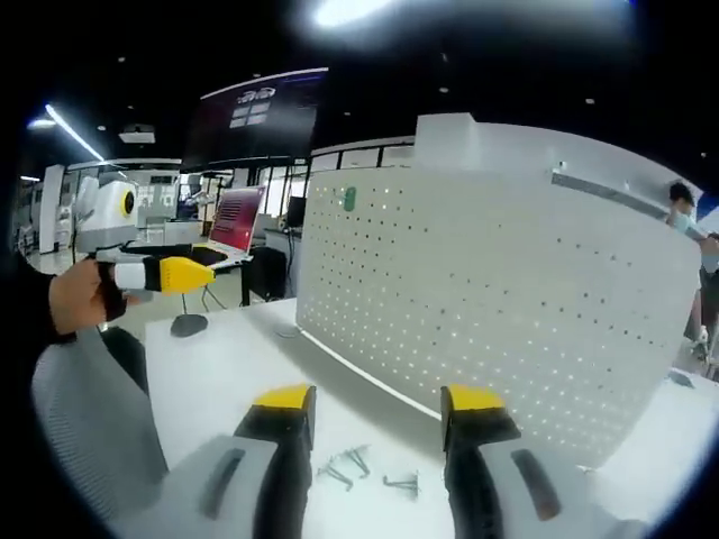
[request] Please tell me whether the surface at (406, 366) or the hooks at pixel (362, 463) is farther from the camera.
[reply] The surface at (406, 366)
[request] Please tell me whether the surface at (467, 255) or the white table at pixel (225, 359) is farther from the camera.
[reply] The white table at pixel (225, 359)
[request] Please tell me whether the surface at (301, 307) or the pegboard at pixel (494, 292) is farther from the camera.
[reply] The surface at (301, 307)
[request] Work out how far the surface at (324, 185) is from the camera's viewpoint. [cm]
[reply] Approx. 45.0 cm
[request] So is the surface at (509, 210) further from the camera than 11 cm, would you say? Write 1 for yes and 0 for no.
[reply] 1
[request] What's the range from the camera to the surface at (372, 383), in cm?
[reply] Approx. 40.6 cm
